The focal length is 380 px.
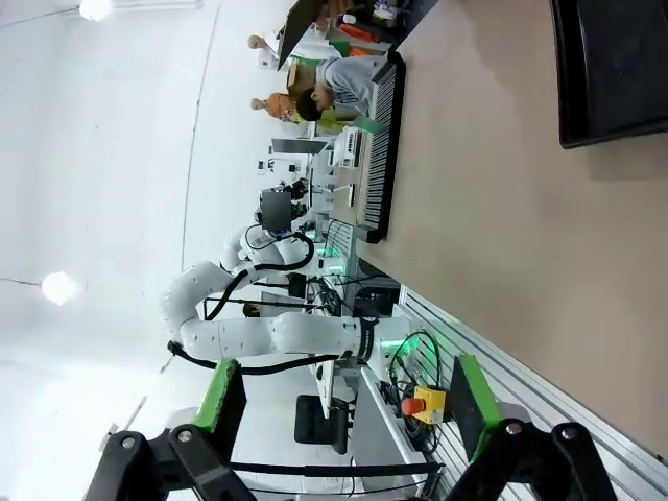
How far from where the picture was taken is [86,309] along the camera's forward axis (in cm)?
507.3

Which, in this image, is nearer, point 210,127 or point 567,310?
point 567,310

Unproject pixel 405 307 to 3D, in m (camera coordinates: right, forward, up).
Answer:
(0.209, 1.112, -0.139)

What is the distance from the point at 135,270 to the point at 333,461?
156.80 inches

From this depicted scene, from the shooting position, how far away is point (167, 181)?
4.994m

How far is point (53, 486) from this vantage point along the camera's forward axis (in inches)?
79.74

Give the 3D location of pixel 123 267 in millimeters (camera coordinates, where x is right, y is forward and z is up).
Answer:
(-3248, 5112, -97)

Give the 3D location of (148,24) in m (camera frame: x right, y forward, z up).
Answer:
(-2.826, 4.350, 3.572)

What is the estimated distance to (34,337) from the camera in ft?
14.260

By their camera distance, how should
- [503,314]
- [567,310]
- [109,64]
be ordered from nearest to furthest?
[567,310] < [503,314] < [109,64]

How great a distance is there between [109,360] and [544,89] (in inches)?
220.58

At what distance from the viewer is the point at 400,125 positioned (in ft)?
2.791

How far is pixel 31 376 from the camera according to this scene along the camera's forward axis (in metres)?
3.417

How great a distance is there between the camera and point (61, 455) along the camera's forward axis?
2416 mm

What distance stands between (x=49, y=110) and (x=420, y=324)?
6147 mm

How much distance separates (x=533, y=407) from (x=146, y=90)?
580.1 centimetres

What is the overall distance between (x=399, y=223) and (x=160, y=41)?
18.257ft

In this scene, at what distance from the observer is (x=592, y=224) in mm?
269

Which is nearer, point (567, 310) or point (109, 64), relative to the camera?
point (567, 310)

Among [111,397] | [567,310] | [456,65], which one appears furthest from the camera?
[111,397]

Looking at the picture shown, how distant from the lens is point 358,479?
119.8 cm

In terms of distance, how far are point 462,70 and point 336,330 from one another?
0.726m

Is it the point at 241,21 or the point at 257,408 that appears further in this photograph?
the point at 241,21
